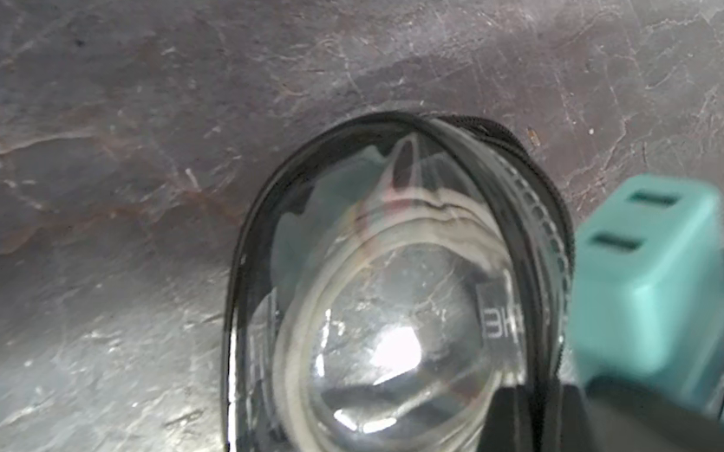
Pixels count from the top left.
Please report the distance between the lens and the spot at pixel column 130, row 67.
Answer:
Approx. 14.9 centimeters
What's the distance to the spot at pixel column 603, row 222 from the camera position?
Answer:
Approx. 13.2 centimeters
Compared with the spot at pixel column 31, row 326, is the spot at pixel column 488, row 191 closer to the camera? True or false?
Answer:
True
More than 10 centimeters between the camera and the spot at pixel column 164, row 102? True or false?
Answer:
True
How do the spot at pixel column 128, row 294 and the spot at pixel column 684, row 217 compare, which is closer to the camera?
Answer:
The spot at pixel column 684, row 217
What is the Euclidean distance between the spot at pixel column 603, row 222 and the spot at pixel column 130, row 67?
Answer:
Approx. 11.4 centimeters
